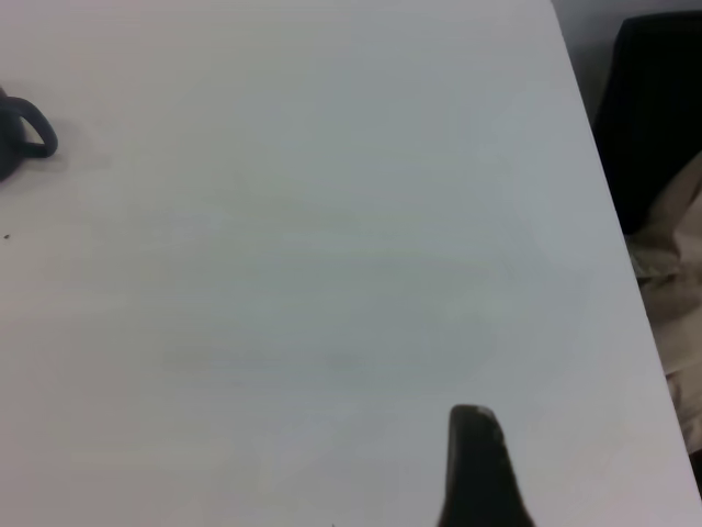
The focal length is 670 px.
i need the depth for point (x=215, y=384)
About 481 mm.
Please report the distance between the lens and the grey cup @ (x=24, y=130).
About 547 mm.
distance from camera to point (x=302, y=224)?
About 551 mm.
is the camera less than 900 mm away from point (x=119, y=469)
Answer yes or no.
Yes.
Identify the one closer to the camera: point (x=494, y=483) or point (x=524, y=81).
Point (x=494, y=483).
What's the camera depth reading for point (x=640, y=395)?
About 492 mm.
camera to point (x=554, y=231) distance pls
About 560 mm.
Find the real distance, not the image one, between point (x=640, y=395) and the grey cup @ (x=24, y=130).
About 521 mm.
